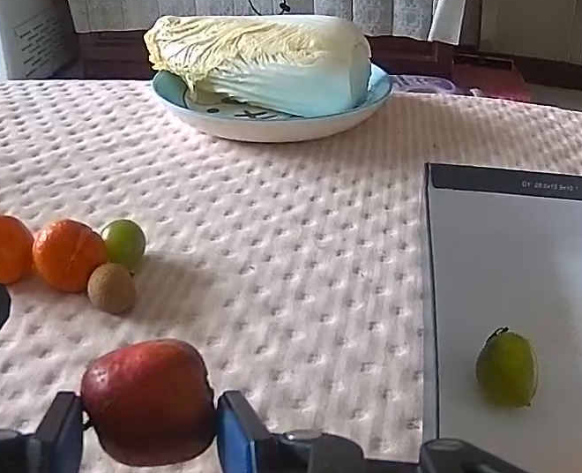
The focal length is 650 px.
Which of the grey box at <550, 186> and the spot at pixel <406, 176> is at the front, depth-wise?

grey box at <550, 186>

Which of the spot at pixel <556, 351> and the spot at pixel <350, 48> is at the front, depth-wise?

spot at pixel <556, 351>

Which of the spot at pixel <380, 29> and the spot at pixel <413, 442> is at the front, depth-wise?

spot at pixel <413, 442>

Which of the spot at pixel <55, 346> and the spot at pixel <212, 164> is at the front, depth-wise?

spot at pixel <55, 346>

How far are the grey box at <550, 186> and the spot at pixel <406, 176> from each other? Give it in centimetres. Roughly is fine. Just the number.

12

